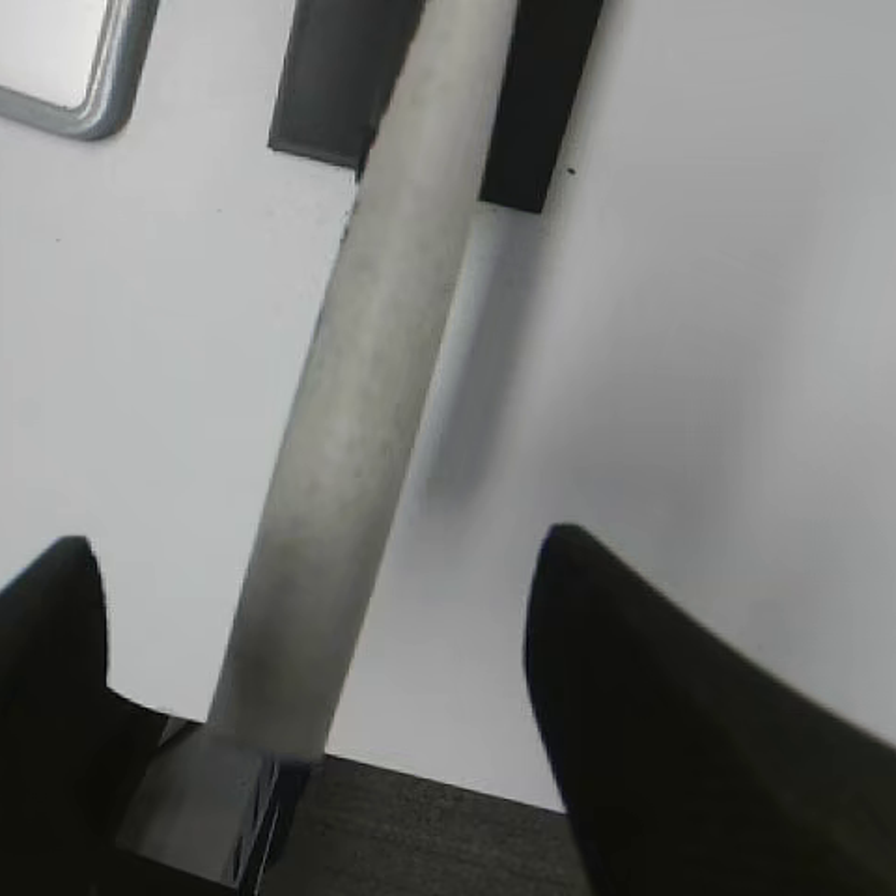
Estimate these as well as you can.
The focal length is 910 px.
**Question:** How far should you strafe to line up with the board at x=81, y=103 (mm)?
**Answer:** left: 62 millimeters

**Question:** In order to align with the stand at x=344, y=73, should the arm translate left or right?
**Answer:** right

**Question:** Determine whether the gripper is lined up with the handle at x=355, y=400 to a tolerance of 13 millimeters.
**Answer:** no

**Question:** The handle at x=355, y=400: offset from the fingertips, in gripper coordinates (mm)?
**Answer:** right: 5 millimeters, then up: 25 millimeters, then forward: 10 millimeters

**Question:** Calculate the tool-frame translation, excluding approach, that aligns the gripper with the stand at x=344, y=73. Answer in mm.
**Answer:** right: 10 millimeters, then up: 54 millimeters

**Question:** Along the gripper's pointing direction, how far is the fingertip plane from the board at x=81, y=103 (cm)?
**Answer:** roughly 16.7 centimeters

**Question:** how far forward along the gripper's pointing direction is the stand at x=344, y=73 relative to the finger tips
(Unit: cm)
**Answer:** roughly 16.4 centimeters

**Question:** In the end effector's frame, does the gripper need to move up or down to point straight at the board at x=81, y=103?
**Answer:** up

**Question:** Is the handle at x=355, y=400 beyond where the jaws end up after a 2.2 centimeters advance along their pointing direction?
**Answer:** no

